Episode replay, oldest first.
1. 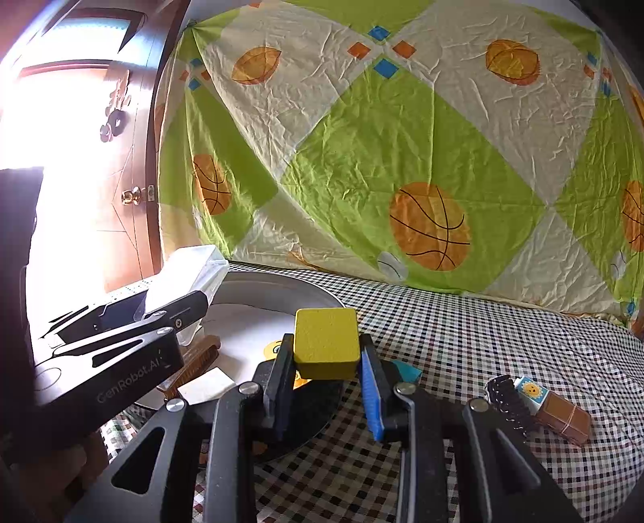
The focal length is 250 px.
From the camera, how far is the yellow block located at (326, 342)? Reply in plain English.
The yellow block located at (326, 342) lies at roughly 10.7 centimeters from the camera.
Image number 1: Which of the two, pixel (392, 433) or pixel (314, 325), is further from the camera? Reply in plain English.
Measured from the camera, the farther of pixel (392, 433) and pixel (314, 325) is pixel (314, 325).
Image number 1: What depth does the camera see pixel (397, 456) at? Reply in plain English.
The scene depth at pixel (397, 456) is 15.1 centimeters.
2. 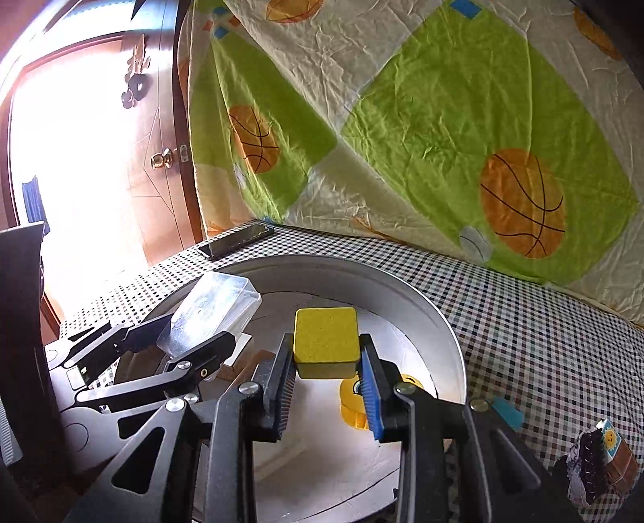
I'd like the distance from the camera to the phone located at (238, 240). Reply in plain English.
From the look of it, the phone located at (238, 240) is 47.8 centimeters from the camera.
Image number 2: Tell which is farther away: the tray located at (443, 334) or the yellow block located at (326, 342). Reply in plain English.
Comparing the tray located at (443, 334) with the yellow block located at (326, 342), the object at greater depth is the tray.
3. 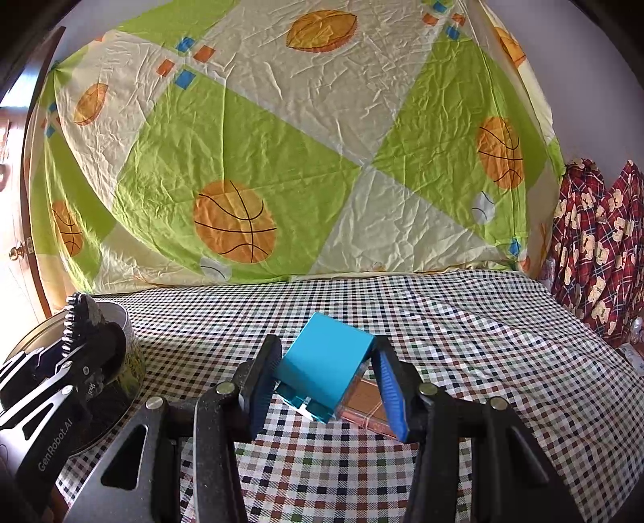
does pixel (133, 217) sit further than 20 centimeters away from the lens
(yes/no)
Yes.
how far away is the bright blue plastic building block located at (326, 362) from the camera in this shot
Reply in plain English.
The estimated depth of the bright blue plastic building block located at (326, 362) from the camera is 10.0 centimeters.
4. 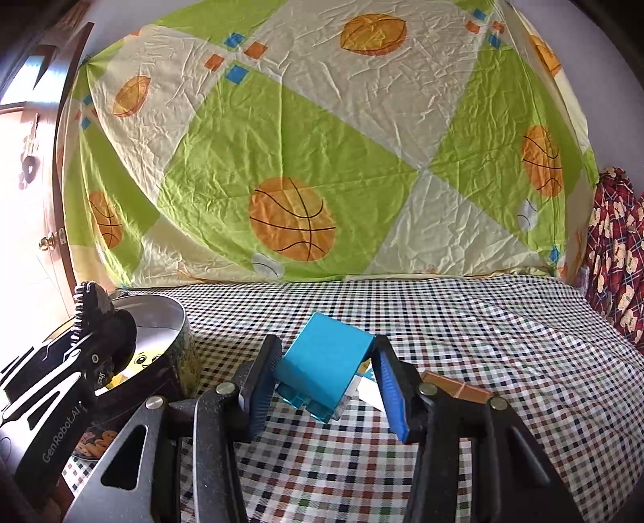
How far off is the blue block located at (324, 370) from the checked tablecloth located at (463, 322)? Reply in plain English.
The blue block located at (324, 370) lies at a distance from the checked tablecloth located at (463, 322) of about 29.0 centimeters.
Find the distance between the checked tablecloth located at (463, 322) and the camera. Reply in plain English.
In camera coordinates, the checked tablecloth located at (463, 322) has a depth of 30.9 centimeters.
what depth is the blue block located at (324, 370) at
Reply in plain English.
The depth of the blue block located at (324, 370) is 9.8 centimeters.
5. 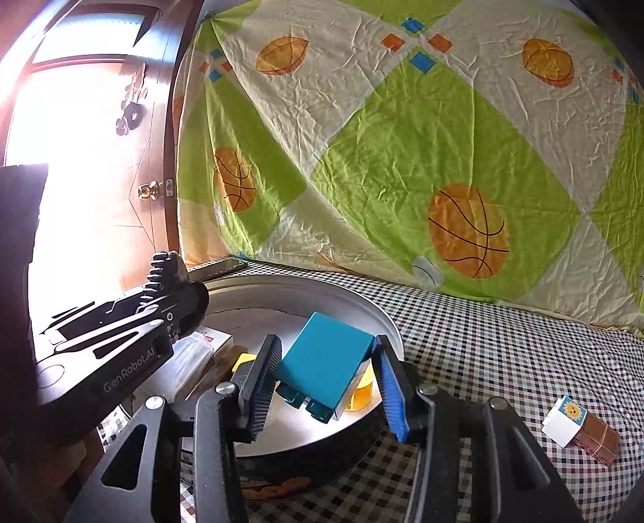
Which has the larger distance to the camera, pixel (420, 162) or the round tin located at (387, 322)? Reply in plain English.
Of pixel (420, 162) and the round tin located at (387, 322), the more distant from the viewpoint is pixel (420, 162).
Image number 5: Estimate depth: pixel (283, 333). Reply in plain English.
Pixel (283, 333) lies at roughly 30.4 centimeters from the camera.
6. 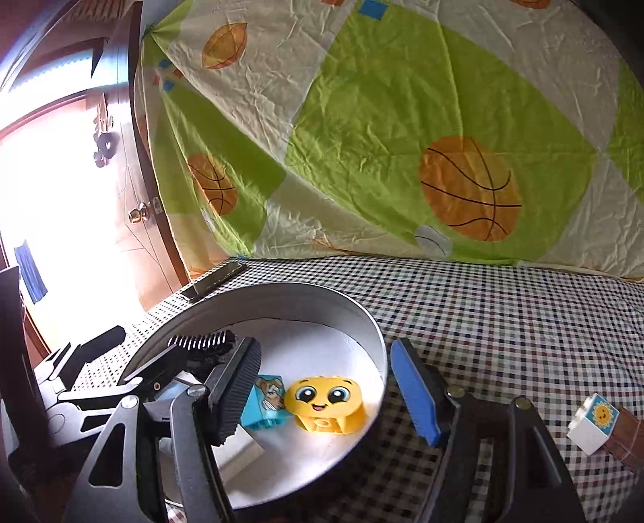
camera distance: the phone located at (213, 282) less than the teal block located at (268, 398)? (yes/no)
No.
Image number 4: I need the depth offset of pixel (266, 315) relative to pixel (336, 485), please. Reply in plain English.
Compared with pixel (336, 485), pixel (266, 315) is farther from the lens by 25.3 centimeters.
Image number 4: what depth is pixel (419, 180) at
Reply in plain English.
Pixel (419, 180) appears at a camera distance of 38.6 centimeters.
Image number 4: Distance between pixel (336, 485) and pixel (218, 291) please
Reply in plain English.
Pixel (336, 485) and pixel (218, 291) sit about 43.1 centimeters from each other.
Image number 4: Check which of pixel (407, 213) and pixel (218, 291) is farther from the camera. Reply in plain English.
Between pixel (407, 213) and pixel (218, 291), the more distant from the lens is pixel (218, 291).
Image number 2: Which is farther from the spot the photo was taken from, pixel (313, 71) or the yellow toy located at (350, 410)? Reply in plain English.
Out of pixel (313, 71) and the yellow toy located at (350, 410), the one further from the camera is pixel (313, 71).
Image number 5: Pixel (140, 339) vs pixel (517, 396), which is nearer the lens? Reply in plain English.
Of pixel (140, 339) and pixel (517, 396), the lower depth value goes to pixel (140, 339).
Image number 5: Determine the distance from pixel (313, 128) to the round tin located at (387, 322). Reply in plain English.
Pixel (313, 128) and the round tin located at (387, 322) sit about 38.4 centimeters from each other.
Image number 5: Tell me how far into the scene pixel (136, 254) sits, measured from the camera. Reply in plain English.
Pixel (136, 254) appears at a camera distance of 83.4 centimeters.
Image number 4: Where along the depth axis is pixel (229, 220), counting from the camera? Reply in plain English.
The estimated depth of pixel (229, 220) from the camera is 43.6 centimeters.
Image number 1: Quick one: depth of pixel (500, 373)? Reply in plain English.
Pixel (500, 373) sits 22.8 centimeters from the camera.
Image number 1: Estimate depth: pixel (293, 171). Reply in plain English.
The image puts pixel (293, 171) at a depth of 46.9 centimeters.
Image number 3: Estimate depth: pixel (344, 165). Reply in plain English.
The depth of pixel (344, 165) is 38.7 centimeters.
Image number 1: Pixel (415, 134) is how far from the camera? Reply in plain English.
Pixel (415, 134) lies at roughly 35.9 centimeters from the camera.
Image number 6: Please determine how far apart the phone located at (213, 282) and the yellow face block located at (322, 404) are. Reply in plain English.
The real-world distance between the phone located at (213, 282) and the yellow face block located at (322, 404) is approximately 41.6 centimeters.
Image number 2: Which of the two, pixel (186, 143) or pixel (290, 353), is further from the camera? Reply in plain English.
Between pixel (186, 143) and pixel (290, 353), the more distant from the lens is pixel (186, 143).
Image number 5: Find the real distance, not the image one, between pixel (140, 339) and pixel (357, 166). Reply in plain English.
Measured point to point, pixel (140, 339) and pixel (357, 166) are 41.7 centimeters apart.
